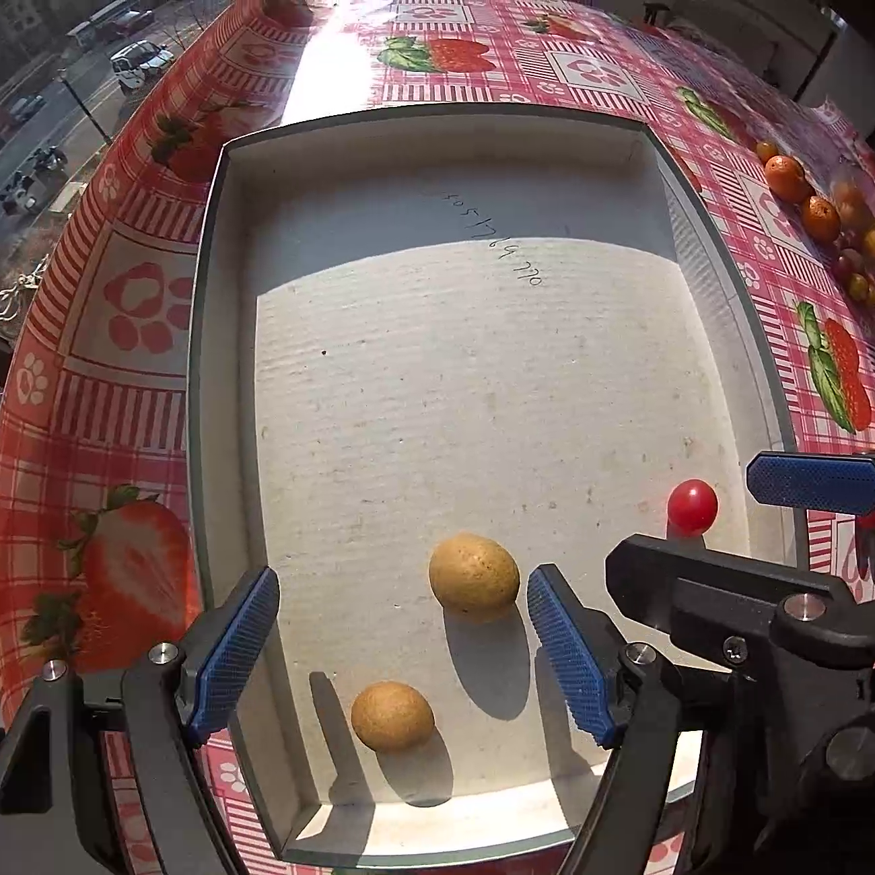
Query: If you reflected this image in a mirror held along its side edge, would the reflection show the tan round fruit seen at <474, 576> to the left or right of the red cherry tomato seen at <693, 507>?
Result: Right
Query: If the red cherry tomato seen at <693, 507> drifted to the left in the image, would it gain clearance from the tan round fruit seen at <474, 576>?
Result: No
